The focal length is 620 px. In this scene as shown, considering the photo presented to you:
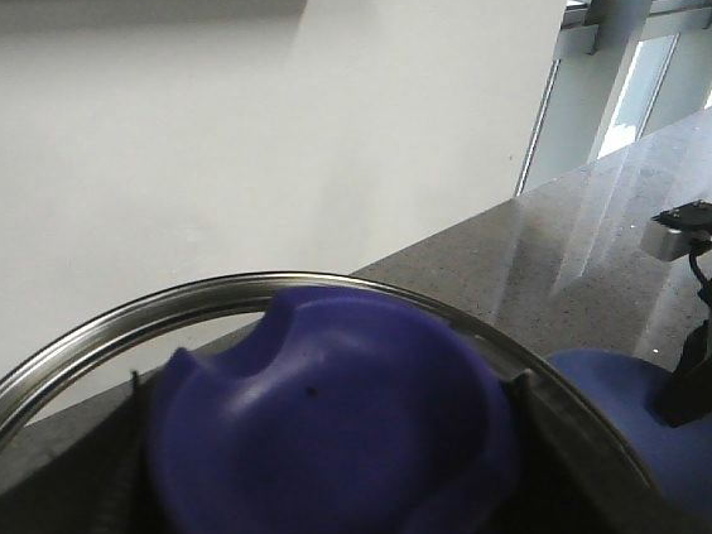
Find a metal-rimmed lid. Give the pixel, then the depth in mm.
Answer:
(62, 345), 156 mm

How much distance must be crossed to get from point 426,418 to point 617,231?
74.4 centimetres

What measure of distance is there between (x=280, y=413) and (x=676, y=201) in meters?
0.897

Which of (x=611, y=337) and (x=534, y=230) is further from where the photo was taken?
(x=534, y=230)

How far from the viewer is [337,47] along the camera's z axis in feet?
1.525

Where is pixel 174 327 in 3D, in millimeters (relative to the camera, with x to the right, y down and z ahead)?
(-51, 17, 173)

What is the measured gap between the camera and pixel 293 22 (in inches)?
16.69

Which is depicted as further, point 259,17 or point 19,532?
point 259,17

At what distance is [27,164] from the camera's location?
337mm

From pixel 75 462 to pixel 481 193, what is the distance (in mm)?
706

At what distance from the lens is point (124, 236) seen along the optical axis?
1.331ft

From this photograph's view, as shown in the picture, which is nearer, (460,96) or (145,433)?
(145,433)

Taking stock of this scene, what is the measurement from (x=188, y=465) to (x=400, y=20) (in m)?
0.475

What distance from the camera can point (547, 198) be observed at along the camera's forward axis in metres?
0.829

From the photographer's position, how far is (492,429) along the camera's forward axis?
9.5cm

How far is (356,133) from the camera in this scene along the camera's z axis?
0.528 meters

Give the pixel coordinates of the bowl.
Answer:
(610, 400)

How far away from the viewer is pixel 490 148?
710 mm

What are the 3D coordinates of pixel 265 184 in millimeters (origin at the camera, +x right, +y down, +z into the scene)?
(-70, -64, 478)
